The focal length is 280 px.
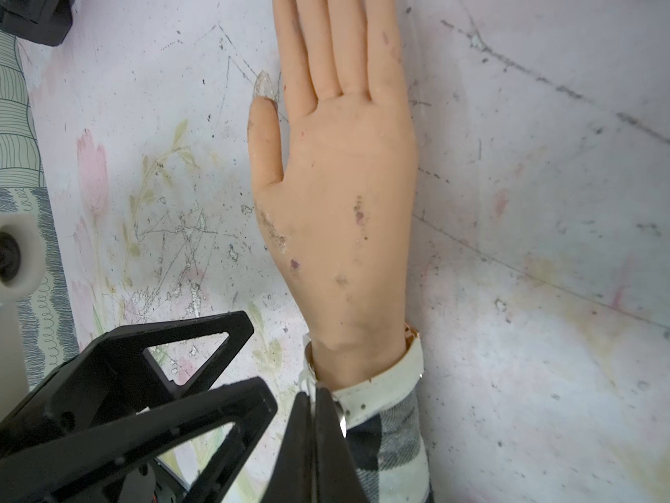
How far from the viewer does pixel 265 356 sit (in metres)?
0.217

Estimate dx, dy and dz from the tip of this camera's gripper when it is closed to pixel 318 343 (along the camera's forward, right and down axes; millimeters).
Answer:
(36, 0, -9)

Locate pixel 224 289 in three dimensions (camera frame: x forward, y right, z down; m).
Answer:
(0.233, -0.096, 0.030)

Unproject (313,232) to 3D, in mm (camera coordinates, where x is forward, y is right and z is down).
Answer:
(126, -11, -8)

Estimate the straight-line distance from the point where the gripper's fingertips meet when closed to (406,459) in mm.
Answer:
59

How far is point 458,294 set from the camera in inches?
5.42

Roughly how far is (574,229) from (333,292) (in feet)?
0.304

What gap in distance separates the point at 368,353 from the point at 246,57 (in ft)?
0.612

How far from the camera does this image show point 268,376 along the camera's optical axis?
0.721 feet

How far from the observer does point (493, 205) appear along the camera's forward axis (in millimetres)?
125

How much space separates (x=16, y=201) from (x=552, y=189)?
0.775m

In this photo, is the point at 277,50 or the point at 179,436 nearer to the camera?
the point at 179,436

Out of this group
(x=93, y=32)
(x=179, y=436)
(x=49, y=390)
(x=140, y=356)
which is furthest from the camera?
(x=93, y=32)

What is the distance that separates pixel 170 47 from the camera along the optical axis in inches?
8.73

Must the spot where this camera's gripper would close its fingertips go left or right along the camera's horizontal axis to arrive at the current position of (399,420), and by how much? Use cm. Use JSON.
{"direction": "right", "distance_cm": 3.5}

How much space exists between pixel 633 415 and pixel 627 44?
12.0 centimetres

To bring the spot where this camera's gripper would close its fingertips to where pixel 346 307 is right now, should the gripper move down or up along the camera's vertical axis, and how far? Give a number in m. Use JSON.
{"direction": "up", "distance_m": 0.027}

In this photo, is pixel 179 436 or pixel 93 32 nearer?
pixel 179 436

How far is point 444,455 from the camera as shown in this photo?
15.4cm

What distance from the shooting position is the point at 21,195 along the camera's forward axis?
47.8 centimetres

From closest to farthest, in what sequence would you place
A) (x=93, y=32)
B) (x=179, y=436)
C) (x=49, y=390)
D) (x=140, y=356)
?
(x=179, y=436), (x=49, y=390), (x=140, y=356), (x=93, y=32)

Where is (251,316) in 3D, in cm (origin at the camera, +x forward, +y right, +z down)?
(21.9, -6.7, 4.8)

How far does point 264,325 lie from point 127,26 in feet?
0.981

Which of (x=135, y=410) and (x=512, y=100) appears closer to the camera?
(x=512, y=100)

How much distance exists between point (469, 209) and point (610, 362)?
0.234 feet

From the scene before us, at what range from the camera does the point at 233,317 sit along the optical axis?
162mm

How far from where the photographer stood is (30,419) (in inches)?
3.76
